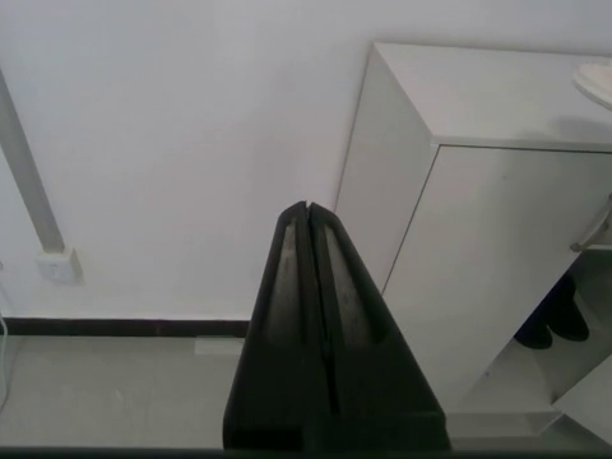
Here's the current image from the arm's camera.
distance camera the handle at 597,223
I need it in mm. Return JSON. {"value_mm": 501}
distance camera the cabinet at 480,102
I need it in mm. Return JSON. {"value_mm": 455}
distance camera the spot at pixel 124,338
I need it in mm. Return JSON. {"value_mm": 970}
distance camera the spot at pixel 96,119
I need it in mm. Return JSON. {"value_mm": 622}
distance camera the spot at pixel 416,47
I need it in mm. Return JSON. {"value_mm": 589}
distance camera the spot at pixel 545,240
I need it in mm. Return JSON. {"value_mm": 506}
